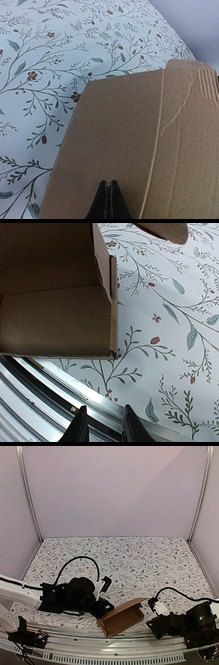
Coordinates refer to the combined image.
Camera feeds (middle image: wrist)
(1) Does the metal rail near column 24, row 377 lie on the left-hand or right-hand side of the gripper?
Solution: left
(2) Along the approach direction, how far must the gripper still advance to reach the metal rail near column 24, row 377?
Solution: 66 millimetres
